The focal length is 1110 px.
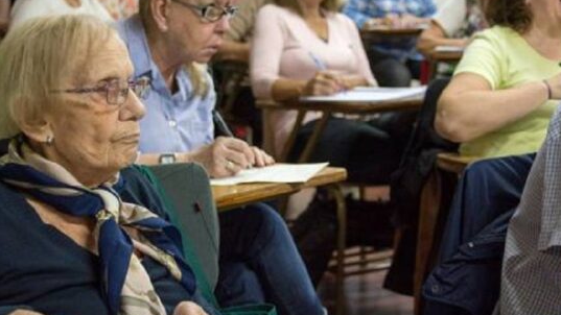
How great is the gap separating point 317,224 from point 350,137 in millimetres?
367

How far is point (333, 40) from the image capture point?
454 cm

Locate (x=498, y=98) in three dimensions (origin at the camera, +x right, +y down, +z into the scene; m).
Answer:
(0.55, -0.15, 2.82)

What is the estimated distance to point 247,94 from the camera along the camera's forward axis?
5302mm

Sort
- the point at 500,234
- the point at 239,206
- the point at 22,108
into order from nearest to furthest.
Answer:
the point at 22,108, the point at 500,234, the point at 239,206

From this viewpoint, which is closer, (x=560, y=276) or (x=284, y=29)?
(x=560, y=276)

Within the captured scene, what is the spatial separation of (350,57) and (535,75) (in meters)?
1.66

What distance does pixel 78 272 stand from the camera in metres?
1.62

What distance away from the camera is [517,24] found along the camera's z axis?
301cm

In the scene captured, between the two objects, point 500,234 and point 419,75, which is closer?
point 500,234

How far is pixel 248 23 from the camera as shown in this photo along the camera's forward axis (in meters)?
5.69

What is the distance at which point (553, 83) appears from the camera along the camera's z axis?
286cm

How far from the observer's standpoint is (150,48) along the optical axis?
2907 millimetres

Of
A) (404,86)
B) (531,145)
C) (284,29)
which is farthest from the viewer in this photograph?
(404,86)

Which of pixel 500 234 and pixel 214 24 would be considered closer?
pixel 500 234

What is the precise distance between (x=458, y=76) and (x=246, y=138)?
244cm

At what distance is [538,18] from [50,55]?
1704 mm

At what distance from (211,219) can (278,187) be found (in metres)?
0.41

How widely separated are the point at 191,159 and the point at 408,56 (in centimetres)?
425

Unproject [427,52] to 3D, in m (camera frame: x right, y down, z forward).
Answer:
(0.73, -0.52, 5.49)

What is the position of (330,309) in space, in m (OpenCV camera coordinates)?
(0.18, 0.55, 4.06)

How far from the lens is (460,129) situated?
112 inches

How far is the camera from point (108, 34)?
67.7 inches
